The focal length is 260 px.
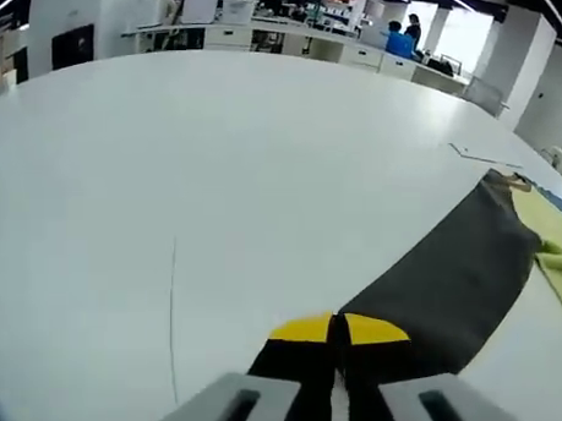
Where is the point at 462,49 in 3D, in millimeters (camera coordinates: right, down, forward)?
(3710, -3575, 3743)

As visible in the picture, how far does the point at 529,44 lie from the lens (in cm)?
181.4

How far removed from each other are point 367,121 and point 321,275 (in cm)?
31.7

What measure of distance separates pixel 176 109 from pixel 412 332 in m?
0.39

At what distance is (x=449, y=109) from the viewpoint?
25.62 inches

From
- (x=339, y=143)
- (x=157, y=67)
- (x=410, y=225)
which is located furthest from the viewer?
(x=157, y=67)

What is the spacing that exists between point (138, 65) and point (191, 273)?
2.158 feet

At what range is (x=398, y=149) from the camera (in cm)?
33.6

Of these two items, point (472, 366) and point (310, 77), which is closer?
point (472, 366)

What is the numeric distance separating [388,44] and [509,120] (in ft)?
8.92

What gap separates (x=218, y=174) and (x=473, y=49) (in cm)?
606.8

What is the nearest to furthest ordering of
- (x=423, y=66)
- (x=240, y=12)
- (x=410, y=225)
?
(x=410, y=225), (x=240, y=12), (x=423, y=66)

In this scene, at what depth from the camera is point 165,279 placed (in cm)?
15.5

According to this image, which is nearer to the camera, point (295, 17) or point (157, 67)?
point (157, 67)

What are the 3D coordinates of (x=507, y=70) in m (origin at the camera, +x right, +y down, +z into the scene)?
(3.351, -2.236, 2.368)

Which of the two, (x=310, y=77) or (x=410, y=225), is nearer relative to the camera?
(x=410, y=225)

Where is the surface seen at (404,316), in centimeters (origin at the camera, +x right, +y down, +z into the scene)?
(8.0, 7.3, 14.9)

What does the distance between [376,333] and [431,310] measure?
3.81 inches

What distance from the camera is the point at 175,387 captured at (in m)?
0.11

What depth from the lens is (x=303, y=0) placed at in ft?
13.41

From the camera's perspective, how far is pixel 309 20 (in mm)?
4237

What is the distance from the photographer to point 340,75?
2.111 feet

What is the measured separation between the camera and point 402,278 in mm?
174
